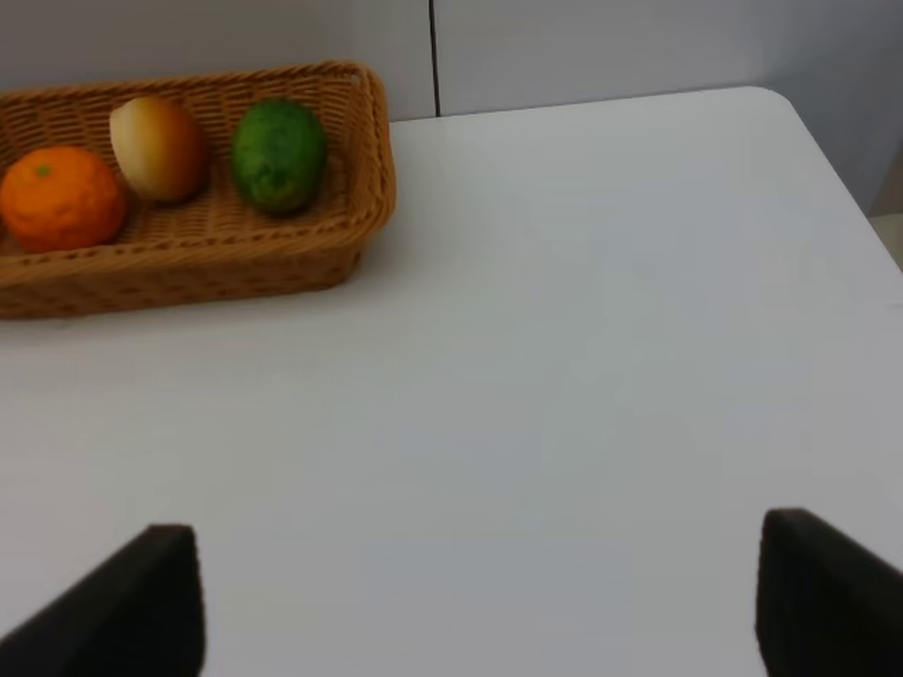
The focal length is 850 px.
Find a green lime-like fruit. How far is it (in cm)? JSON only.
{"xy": [280, 137], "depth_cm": 49.0}
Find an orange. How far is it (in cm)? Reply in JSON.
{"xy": [61, 193], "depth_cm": 47.8}
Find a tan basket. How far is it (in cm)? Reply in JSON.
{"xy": [202, 250], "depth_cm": 44.4}
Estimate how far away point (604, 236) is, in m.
0.521
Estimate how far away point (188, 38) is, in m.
0.557
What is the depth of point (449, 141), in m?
0.602
